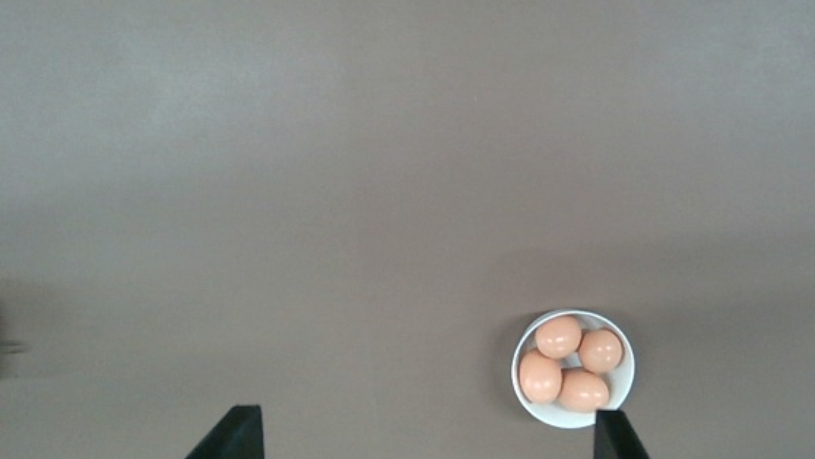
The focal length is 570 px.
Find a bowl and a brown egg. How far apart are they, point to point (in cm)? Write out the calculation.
Bowl: pixel (552, 414), depth ≈ 55.6 cm
Brown egg: pixel (602, 348), depth ≈ 54.3 cm
Difference in the image plane ≈ 8.2 cm
Depth difference = 55.6 - 54.3 = 1.3 cm
Total distance = sqrt(difference in the image plane^2 + depth difference^2) = sqrt(8.2^2 + 1.3^2) = 8.3 cm
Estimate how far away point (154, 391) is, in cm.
58.5
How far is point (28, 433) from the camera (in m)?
0.587
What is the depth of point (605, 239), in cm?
57.4
